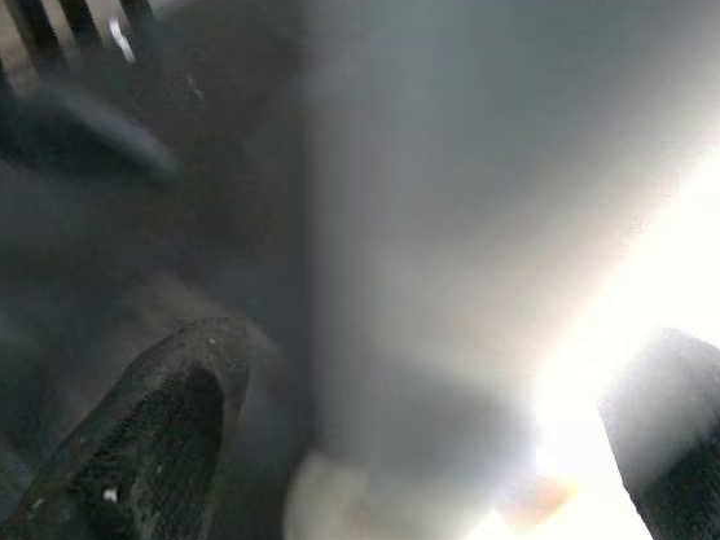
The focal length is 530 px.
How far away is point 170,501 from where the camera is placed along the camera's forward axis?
7.3 cm

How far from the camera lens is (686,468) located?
0.253 feet

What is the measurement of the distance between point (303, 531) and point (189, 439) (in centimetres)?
11.8

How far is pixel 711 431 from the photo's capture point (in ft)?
0.239

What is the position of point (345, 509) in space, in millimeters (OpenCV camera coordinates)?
(-5, 82, 180)

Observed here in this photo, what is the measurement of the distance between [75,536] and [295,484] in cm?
13.3

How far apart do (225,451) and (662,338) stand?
7.5 centimetres

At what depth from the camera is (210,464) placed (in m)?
0.084

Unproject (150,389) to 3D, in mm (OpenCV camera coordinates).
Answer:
(-28, 16, 71)

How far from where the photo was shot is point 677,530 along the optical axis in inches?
3.07

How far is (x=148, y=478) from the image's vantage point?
6.6cm

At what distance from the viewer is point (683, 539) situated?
77 millimetres

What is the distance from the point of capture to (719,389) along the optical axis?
7.5 centimetres

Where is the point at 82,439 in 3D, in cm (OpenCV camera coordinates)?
(-3.4, 2.1, 6.5)

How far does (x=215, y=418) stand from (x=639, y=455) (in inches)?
2.79

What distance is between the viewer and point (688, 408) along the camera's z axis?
0.253 feet
